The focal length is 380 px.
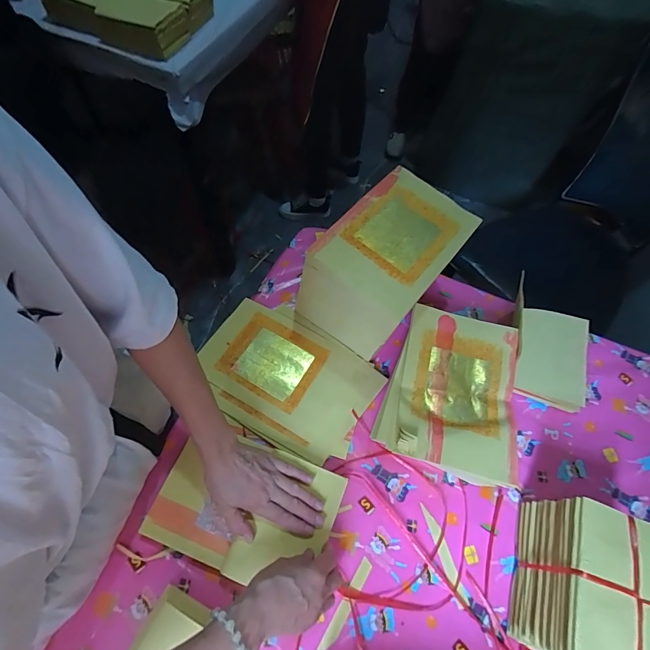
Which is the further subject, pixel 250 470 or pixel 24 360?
pixel 250 470

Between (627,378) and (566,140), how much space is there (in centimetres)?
120.1

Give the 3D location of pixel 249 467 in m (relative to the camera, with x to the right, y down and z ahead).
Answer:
(-0.097, 0.183, 0.489)

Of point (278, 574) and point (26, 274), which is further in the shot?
point (278, 574)

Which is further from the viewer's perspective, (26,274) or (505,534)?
(505,534)

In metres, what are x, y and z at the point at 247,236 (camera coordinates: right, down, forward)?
(-0.335, -0.382, 1.655)

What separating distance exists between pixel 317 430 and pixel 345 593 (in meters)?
0.21

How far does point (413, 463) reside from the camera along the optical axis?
0.58 metres

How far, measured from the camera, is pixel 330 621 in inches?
18.94

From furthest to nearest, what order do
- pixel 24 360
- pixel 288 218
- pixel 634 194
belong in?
pixel 288 218 → pixel 634 194 → pixel 24 360

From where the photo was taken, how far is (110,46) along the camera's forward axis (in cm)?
89.0

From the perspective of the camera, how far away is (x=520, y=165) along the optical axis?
1580mm

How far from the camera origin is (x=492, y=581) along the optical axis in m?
0.52

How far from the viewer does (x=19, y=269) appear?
0.845ft

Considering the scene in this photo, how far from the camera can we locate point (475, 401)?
534 mm

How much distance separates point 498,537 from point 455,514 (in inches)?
2.56

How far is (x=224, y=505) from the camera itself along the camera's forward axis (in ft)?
1.55

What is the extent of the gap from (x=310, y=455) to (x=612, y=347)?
55.5 cm

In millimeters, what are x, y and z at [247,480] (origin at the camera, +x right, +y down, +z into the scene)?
(-98, 197, 484)

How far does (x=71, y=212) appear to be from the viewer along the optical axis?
279mm

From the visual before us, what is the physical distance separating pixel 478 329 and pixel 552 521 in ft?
0.86

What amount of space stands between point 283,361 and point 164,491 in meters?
0.25

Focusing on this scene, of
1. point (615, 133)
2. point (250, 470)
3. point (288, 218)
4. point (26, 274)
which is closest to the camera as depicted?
point (26, 274)
